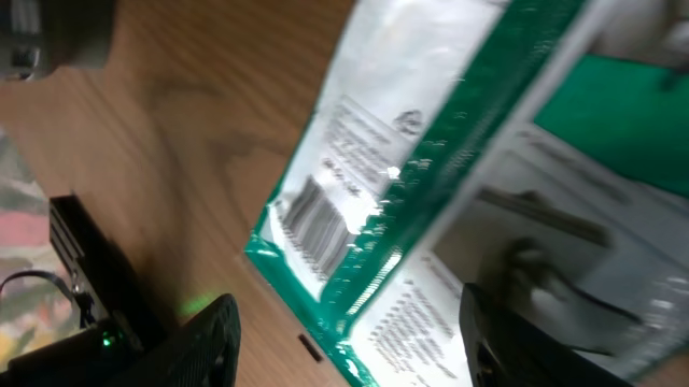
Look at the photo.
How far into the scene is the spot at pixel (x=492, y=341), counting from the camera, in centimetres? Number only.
7.7
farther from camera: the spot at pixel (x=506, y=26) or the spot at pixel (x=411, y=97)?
spot at pixel (x=411, y=97)
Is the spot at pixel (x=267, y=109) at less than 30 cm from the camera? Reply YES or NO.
YES
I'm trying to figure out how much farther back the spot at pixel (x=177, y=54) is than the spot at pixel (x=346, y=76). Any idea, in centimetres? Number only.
7.6
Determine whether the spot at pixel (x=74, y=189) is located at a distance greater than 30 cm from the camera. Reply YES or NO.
YES
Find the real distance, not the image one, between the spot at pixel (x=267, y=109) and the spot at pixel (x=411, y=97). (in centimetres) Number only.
8.3
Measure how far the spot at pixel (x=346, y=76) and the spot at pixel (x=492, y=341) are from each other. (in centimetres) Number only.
10.7
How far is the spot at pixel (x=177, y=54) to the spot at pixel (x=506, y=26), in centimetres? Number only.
19.6
